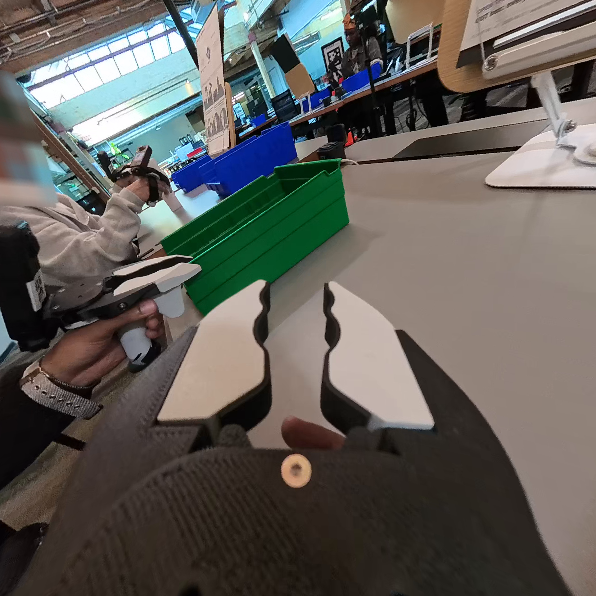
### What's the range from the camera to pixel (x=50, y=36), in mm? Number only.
3900

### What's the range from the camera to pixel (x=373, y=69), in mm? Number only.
2264

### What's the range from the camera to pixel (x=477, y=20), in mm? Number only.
261

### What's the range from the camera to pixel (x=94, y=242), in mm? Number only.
722

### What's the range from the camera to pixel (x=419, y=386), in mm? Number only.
73

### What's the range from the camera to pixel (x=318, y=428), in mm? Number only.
189

